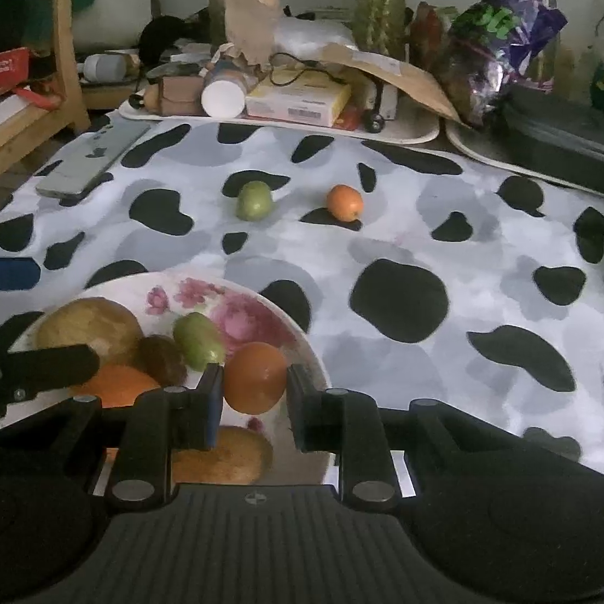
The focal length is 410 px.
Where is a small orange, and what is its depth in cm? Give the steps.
Location: (256, 384)
Opposite edges: (249, 414), (260, 342)
Size in the image = sqrt((260 - 249)**2 + (414 - 342)**2) = 73 px
Real size ~ 2.6 cm
Distance from the camera = focal length * real size / size in the image = 410 * 2.6 / 73 = 14.6 cm
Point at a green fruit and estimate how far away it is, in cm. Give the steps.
Location: (255, 201)
Opposite edges: (253, 221), (258, 180)
Size in the image = sqrt((258 - 253)**2 + (221 - 180)**2) = 41 px
Real size ~ 3.6 cm
Distance from the camera = focal length * real size / size in the image = 410 * 3.6 / 41 = 36.0 cm
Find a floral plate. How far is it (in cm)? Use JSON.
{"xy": [293, 326], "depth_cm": 22.8}
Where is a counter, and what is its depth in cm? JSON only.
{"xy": [452, 244], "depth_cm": 30.4}
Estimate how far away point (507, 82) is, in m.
0.376
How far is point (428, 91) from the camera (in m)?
0.405
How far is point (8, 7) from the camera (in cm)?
70.9
